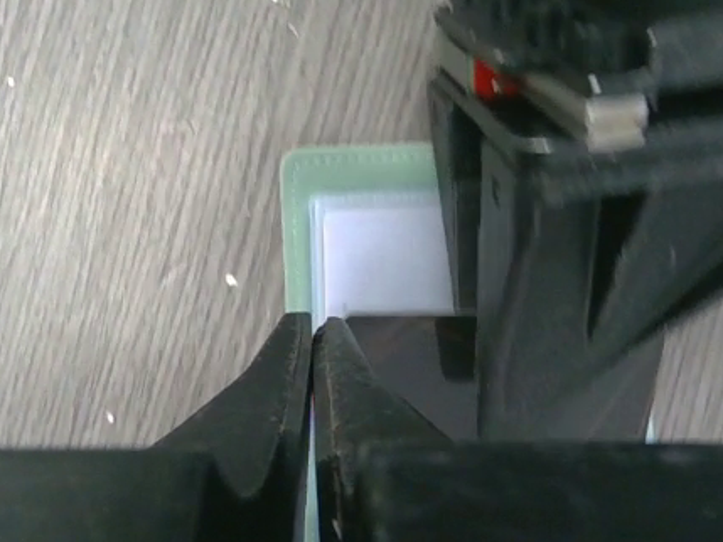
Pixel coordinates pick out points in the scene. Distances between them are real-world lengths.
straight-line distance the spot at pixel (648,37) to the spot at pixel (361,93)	4.0 inches.
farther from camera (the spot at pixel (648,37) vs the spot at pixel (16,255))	The spot at pixel (16,255).
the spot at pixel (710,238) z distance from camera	5.9 inches.
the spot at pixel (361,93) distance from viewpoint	7.8 inches.
